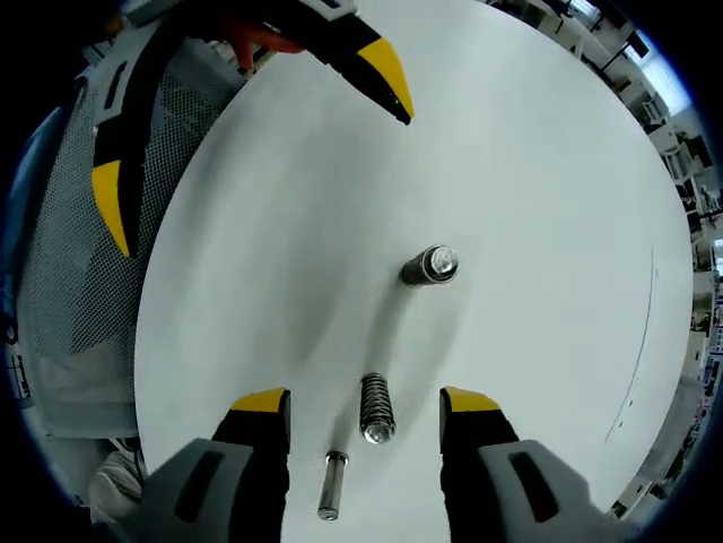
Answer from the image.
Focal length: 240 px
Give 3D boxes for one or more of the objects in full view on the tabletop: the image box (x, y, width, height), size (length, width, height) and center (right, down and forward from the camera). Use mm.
1. metal cylinder: [359, 373, 36, 72], [15, 14, 59], [7, 70, 114] mm
2. metal cylinder: [400, 245, 59, 41], [15, 15, 59], [31, 0, 120] mm

